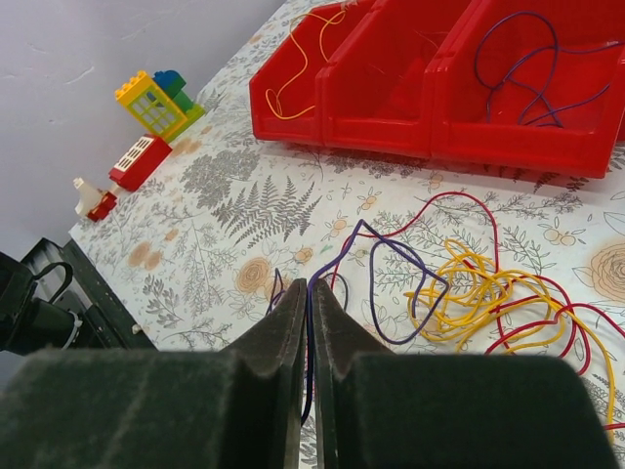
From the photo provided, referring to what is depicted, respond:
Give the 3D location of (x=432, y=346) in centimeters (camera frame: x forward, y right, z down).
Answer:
(25.2, 7.9, 7.1)

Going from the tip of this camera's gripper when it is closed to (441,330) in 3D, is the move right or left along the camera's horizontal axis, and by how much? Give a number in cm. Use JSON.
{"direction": "right", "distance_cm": 8.7}

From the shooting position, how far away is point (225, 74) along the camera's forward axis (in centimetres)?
73.9

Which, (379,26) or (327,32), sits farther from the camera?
(327,32)

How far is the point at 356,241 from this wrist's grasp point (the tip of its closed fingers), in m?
0.191

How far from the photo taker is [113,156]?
28.52 inches

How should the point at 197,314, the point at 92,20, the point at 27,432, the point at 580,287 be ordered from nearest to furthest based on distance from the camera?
the point at 27,432 → the point at 580,287 → the point at 197,314 → the point at 92,20

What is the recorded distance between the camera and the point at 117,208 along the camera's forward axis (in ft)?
2.035

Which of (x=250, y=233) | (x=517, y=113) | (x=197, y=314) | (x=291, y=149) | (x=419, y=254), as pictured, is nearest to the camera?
(x=419, y=254)

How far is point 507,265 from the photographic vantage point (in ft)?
0.849

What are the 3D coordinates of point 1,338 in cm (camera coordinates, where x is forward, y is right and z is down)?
(37.9, -31.1, 9.9)

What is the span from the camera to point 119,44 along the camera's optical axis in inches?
26.94

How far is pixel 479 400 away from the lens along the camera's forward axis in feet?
0.102

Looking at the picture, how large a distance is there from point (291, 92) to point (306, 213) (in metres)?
0.176

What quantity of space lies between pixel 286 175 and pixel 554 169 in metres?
0.272

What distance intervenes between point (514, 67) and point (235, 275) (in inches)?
13.08

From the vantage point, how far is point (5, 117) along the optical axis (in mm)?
608

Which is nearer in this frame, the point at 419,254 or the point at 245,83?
the point at 419,254

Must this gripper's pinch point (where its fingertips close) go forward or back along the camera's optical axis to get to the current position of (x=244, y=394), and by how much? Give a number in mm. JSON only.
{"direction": "back", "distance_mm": 105}

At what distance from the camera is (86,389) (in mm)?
32

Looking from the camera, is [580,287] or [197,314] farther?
[197,314]

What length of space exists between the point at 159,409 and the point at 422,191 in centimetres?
32.4

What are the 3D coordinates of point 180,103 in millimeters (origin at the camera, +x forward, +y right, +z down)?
(689, -240, -245)

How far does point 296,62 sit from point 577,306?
39.7cm

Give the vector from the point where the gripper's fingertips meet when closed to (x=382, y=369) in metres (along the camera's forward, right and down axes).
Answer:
(-0.111, 0.008, -0.006)

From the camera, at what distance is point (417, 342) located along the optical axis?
0.259m

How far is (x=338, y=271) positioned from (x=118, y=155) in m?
0.592
